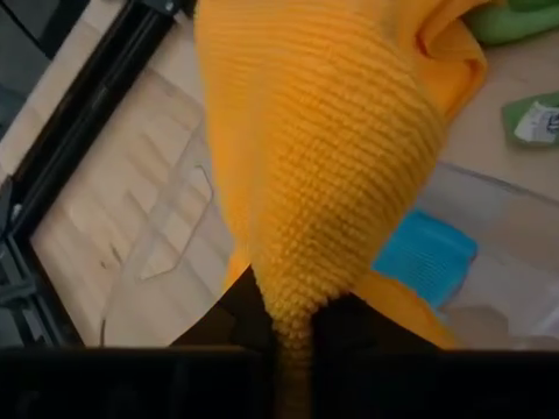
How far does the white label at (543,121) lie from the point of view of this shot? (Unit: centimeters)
20.6
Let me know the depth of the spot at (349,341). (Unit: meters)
0.062
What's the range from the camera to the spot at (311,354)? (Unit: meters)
0.074
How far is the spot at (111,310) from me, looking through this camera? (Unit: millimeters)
331
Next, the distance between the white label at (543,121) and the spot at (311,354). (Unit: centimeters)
20.0
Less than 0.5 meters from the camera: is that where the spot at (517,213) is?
Yep
